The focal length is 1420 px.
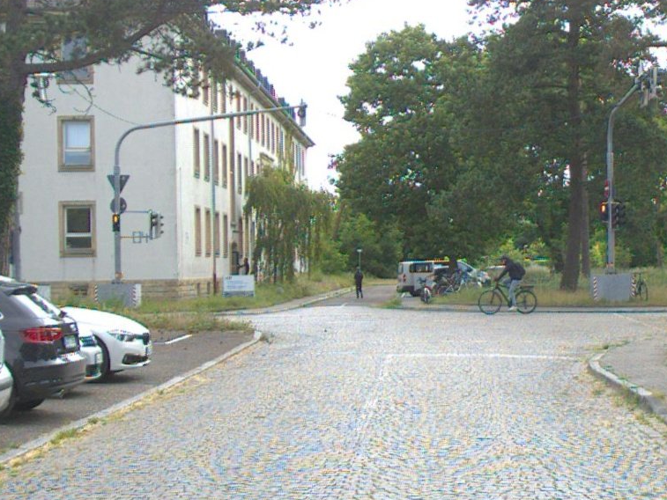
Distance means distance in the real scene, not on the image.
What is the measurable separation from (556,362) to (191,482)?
1364cm

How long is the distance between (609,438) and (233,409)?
16.9 ft

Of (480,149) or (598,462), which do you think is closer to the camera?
(598,462)

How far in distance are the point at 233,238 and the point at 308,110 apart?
27612mm

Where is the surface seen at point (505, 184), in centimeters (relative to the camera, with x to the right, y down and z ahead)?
(647, -237, 5353)

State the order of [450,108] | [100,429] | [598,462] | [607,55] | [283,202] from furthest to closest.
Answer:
[283,202]
[450,108]
[607,55]
[100,429]
[598,462]

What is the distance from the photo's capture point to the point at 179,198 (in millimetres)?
62067

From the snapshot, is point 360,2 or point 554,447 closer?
point 554,447

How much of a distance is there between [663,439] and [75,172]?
51.2m

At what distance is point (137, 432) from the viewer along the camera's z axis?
14.4 meters

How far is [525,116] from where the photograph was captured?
5518 centimetres

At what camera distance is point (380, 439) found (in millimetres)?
12610

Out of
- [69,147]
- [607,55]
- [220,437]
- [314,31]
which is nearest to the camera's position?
[220,437]

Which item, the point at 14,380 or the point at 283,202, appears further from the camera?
the point at 283,202

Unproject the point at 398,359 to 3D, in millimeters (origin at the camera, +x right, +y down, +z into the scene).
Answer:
(1099, 1754, 23881)

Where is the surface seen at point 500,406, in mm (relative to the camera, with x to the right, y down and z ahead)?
(1853, 1656, 15671)

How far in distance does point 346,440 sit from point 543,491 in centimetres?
344

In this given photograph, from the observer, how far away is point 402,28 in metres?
71.1

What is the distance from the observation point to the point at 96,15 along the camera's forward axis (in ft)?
104

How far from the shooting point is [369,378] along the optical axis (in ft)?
64.1

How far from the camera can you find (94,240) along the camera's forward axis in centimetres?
6190

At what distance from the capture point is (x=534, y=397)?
16666 mm

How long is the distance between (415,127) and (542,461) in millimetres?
57865
